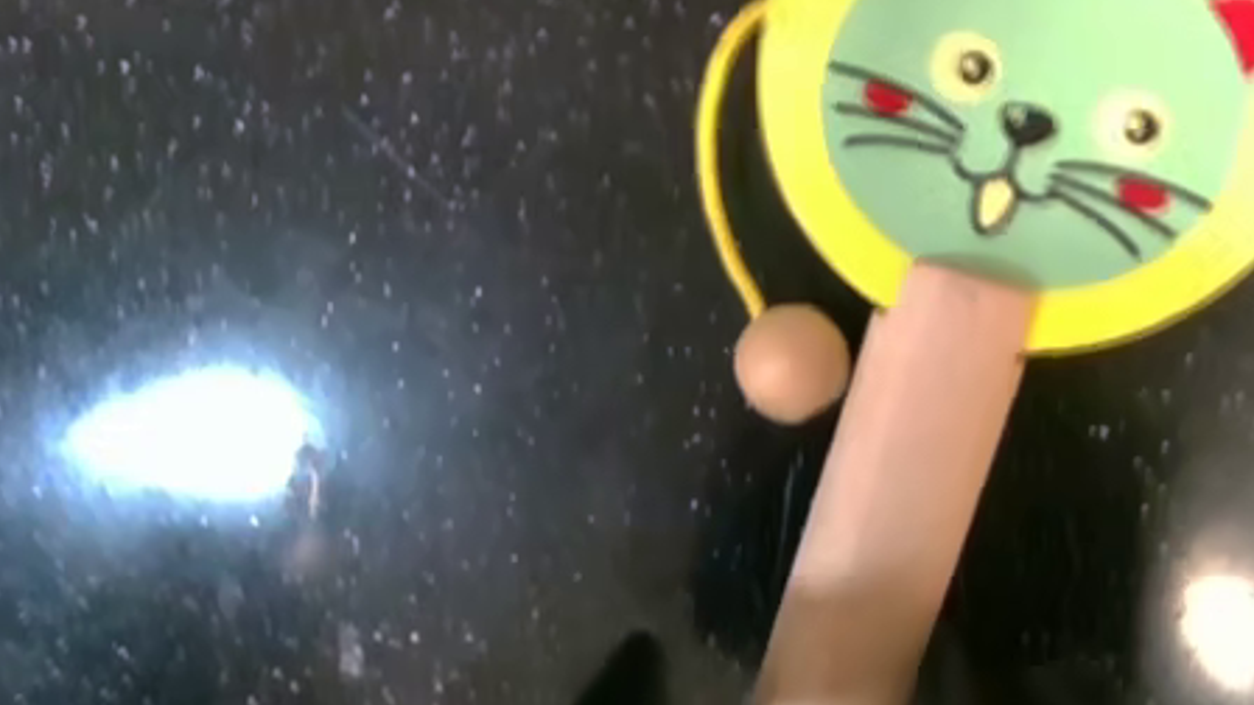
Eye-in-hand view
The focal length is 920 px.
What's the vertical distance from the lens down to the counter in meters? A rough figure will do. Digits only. 0.09
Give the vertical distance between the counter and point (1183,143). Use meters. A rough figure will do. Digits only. 0.02
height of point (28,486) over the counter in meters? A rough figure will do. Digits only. 0.00
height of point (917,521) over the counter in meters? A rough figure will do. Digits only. 0.02
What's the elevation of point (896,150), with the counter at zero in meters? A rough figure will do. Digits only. 0.02
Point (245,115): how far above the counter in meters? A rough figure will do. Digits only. 0.00
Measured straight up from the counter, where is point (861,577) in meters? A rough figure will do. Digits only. 0.02
